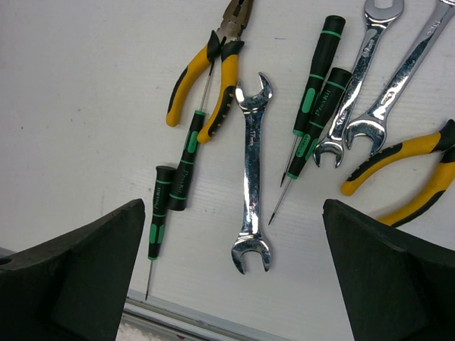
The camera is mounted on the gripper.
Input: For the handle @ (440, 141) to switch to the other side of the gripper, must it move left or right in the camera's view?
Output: Left
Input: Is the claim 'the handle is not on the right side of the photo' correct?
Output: No
